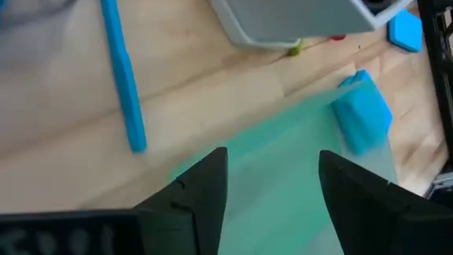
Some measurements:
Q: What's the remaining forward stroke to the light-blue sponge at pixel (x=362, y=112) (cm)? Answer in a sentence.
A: Along where the gripper points, the separation between its tips and the light-blue sponge at pixel (x=362, y=112) is 23.0 centimeters.
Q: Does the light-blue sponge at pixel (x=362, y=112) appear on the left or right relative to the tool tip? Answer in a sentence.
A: With the gripper as reference, the light-blue sponge at pixel (x=362, y=112) sits to the right.
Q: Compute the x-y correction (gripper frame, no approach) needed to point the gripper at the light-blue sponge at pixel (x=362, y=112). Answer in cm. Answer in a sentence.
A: The alignment correction needed for the light-blue sponge at pixel (x=362, y=112) in the end effector's frame is 13.7 centimeters to the right and 5.8 centimeters down.
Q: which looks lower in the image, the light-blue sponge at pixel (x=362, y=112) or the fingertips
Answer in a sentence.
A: The fingertips are lower in the image.
